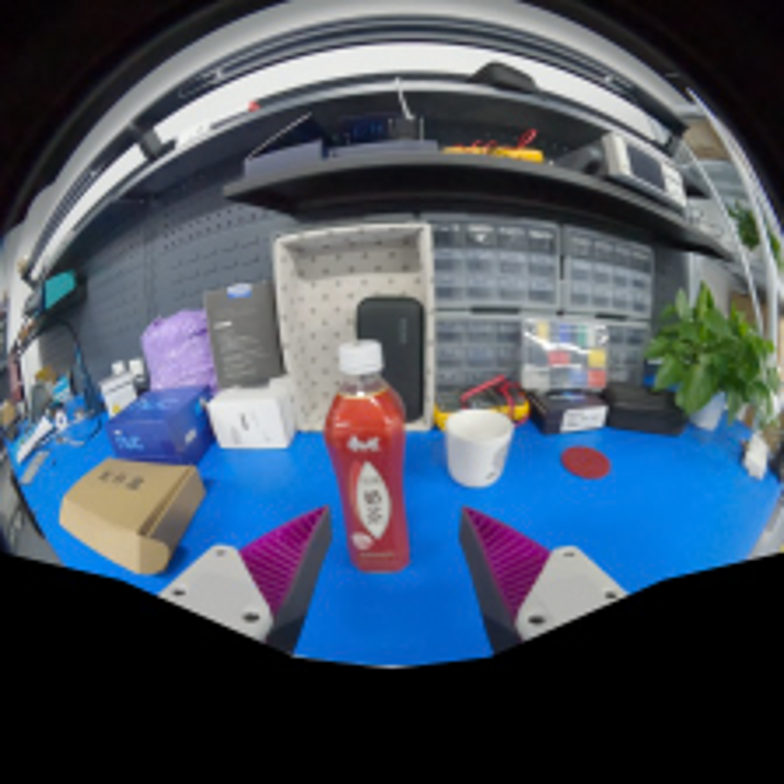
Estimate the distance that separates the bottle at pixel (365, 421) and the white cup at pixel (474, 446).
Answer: My estimate is 19.1 centimetres.
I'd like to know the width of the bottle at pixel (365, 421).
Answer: The bottle at pixel (365, 421): about 5.4 centimetres.
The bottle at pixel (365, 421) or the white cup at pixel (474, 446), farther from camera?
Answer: I think the white cup.
